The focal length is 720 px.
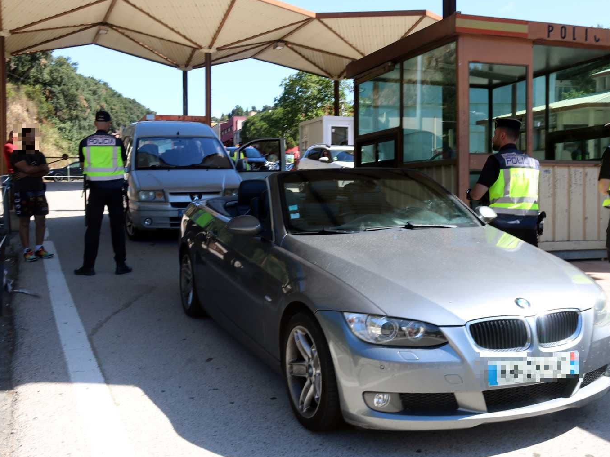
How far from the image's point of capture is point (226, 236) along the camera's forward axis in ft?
17.7

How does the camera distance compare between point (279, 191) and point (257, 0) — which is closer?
point (279, 191)

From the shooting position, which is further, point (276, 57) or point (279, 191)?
point (276, 57)

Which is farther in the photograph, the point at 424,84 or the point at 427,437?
the point at 424,84

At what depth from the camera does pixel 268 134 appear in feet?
241

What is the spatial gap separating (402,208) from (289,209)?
0.84 metres

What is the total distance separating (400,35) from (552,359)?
2370 cm

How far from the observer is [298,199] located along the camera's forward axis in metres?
4.93

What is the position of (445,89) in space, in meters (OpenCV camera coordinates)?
(1.84, -1.84, 9.30)

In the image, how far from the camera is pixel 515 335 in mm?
3394

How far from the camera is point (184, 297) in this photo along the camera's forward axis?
6575 mm

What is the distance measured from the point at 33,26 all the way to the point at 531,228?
963 inches

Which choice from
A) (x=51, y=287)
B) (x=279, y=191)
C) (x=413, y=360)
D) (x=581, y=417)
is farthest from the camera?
(x=51, y=287)

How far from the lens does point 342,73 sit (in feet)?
107

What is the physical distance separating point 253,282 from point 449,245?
4.16ft

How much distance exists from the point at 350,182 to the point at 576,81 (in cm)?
627

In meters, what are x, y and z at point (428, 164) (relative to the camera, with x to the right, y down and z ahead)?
(1.74, -0.90, 9.94)

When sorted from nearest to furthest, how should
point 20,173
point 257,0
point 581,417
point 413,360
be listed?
1. point 413,360
2. point 581,417
3. point 20,173
4. point 257,0

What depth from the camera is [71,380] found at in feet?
15.9

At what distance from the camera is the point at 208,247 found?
18.9 feet

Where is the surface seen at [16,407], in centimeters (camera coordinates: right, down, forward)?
(-169, 105, 435)

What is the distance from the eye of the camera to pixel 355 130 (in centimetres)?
1283

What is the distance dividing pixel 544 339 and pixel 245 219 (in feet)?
6.93
